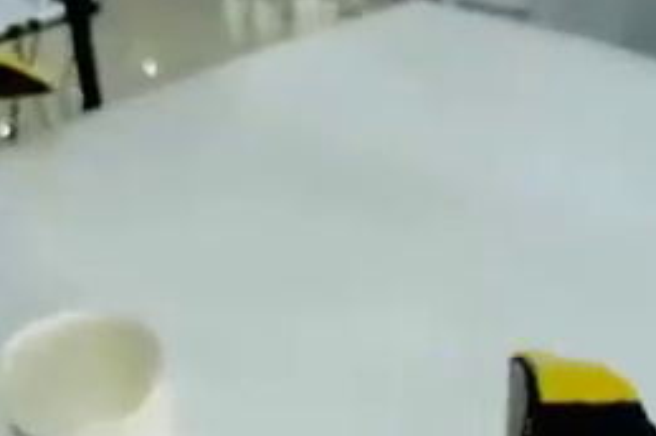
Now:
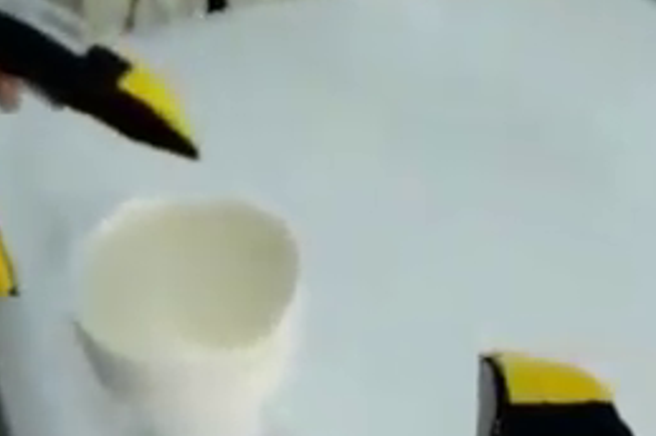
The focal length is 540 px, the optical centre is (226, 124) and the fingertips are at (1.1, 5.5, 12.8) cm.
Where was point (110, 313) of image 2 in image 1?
[32, 409]
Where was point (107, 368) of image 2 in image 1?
out of view
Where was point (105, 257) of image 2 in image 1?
[20, 367]
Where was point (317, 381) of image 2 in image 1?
out of view
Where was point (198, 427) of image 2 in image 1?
out of view
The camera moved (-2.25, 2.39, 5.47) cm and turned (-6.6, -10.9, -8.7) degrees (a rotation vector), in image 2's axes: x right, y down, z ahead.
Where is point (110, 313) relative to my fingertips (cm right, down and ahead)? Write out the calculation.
Match in image 1: (32, 409)
Lens distortion: too large to triangulate
Depth by eye ≈ 15.0 cm
Right of the camera ≈ -3.4 cm
Down from the camera ≈ 5.6 cm
From the fingertips = (right, down, depth) - fingertips = (-3.4, 5.6, 15.0) - (1.1, 5.5, 12.8) = (-4.5, 0.1, 2.2) cm
If I closed now, would that point be between the fingertips? no
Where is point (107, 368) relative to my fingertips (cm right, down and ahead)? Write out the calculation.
Match in image 1: out of view, so can't triangulate
Depth by eye ≈ 13.7 cm
Right of the camera ≈ -3.3 cm
Down from the camera ≈ 6.8 cm
From the fingertips = (right, down, depth) - fingertips = (-3.3, 6.8, 13.7) - (1.1, 5.5, 12.8) = (-4.4, 1.3, 0.9) cm
If I closed now, would that point be between the fingertips? maybe
